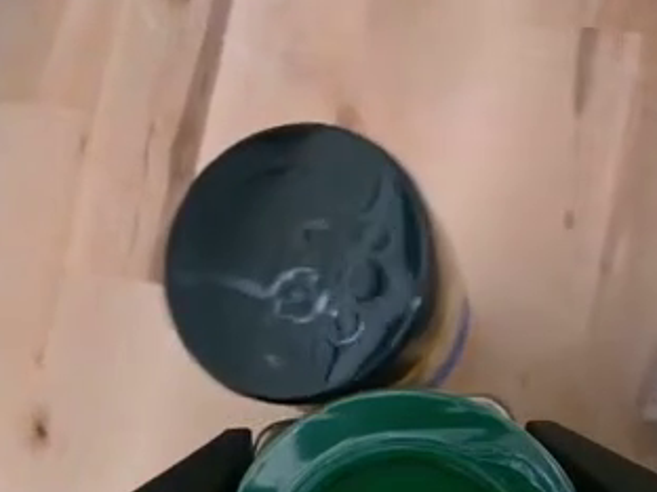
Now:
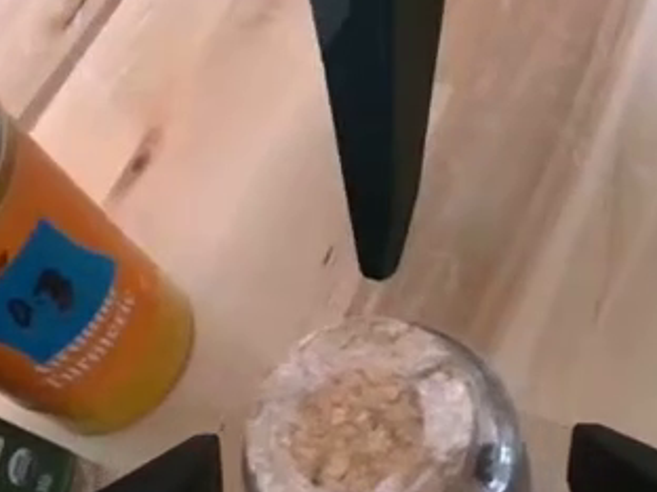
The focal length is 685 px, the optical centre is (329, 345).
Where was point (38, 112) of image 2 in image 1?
[206, 94]
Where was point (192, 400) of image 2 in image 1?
[484, 362]
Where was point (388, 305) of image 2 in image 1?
[638, 255]
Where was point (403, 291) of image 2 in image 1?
[647, 236]
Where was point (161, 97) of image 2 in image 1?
[337, 69]
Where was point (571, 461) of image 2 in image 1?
on the gripper
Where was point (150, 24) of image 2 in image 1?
out of view
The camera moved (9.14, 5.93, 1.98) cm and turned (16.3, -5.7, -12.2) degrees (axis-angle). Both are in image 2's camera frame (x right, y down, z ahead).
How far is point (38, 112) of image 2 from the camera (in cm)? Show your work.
Same point in image 1: (206, 94)
Lens distortion: small
Corrected for the turn = (206, 94) rotated by (-16.3, 5.7, 12.2) degrees = (312, 288)
Shift in x = 312 - 38 = 274 px
Pixels from centre = 312 - 329 = -17 px
Depth = (focal length * move right - pixels from centre * move ahead) / shift = (685 * 9.14 - (-17) * 1.98) / 274 = (6260.9 - (-33.66)) / 274 = 6294.56 / 274 = 23.0 cm
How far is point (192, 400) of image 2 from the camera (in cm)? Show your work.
Same point in image 1: (484, 362)
Lens distortion: small
Corrected for the turn = (484, 362) rotated by (-16.3, 5.7, 12.2) degrees = (539, 610)
Shift in x = 539 - 192 = 347 px
Pixels from centre = 539 - 329 = 210 px
Depth = (focal length * move right - pixels from centre * move ahead) / shift = (685 * 9.14 - 210 * 1.98) / 347 = (6260.9 - 415.8) / 347 = 5845.1 / 347 = 16.8 cm
